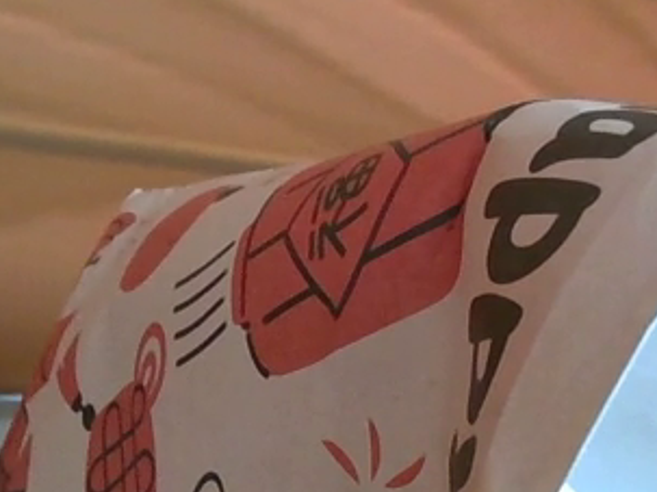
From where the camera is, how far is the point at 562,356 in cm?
8.1

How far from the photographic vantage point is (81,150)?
548 mm

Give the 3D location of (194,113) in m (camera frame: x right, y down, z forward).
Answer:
(-0.085, -0.084, 0.562)

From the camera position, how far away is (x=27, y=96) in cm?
51.9

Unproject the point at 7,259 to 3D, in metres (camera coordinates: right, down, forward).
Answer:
(-0.204, 0.009, 0.569)

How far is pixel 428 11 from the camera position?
582 millimetres

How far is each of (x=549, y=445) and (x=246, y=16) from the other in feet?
1.622

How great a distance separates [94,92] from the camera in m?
0.531

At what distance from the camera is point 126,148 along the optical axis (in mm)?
558

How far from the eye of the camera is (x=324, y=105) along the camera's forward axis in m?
0.593

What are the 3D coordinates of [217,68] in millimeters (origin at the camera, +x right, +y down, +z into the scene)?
(-68, -111, 552)

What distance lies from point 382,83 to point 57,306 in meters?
0.271

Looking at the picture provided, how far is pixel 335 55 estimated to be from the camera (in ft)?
1.888

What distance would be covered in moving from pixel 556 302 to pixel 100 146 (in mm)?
499

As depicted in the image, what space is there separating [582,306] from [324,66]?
0.511 meters

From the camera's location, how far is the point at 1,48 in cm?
49.8
